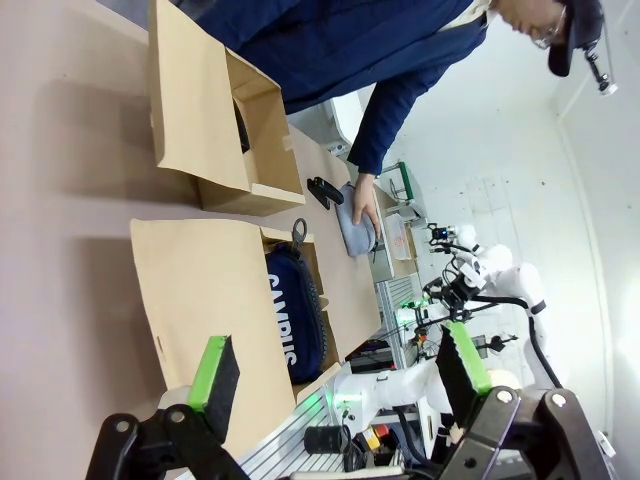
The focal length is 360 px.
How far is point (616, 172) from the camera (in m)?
2.378
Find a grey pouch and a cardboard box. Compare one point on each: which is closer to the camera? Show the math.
Grey pouch: at (358, 235), depth ≈ 113.8 cm
Cardboard box: at (203, 277), depth ≈ 35.3 cm
Comparison: 35.3 < 113.8
Closer to the camera: cardboard box
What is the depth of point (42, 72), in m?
0.272
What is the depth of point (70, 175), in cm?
30.5
